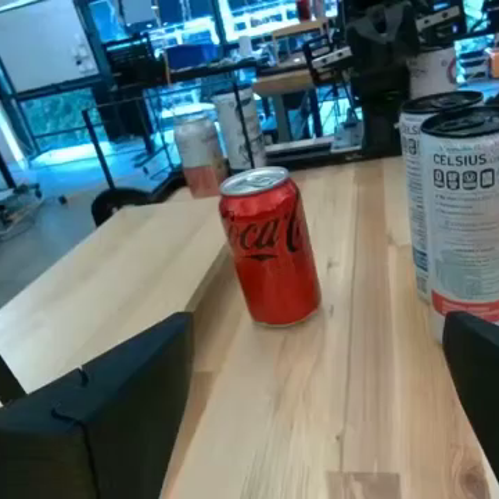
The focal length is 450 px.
Would tapping the black-topped can @ [474, 136] from the right move it closer to the middle of the image?
A. no B. yes

B.

Would it be wrong to say the black-topped can @ [474, 136] is in the right half of the picture?
A. no B. yes

A.

